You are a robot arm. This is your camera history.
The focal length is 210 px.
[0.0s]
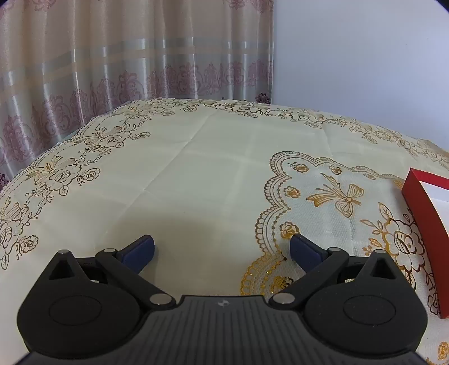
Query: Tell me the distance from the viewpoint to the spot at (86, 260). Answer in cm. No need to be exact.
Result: 8
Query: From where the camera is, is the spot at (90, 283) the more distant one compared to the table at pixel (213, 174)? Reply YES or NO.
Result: NO.
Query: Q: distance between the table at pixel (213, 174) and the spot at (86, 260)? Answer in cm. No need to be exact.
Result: 17
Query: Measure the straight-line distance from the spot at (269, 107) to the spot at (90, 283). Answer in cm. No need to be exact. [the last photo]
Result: 45
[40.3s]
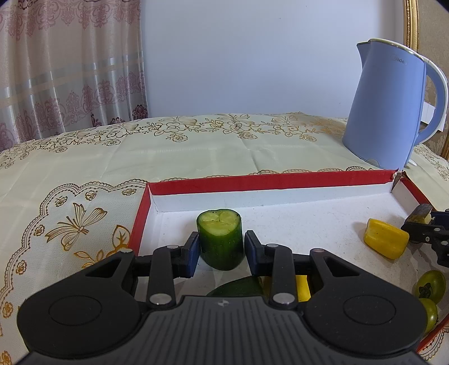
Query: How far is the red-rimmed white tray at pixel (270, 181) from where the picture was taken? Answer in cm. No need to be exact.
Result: 20
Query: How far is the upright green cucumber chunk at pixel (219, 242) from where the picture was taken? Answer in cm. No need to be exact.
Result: 13
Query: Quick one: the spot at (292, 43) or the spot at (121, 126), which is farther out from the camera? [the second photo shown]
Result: spot at (292, 43)
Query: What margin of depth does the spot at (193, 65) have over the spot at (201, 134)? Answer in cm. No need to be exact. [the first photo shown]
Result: 38
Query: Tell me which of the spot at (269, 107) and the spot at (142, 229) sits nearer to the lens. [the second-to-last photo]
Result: spot at (142, 229)
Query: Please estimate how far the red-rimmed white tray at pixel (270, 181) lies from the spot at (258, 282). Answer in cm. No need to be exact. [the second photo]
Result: 11
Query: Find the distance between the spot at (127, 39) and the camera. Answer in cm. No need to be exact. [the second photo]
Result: 81
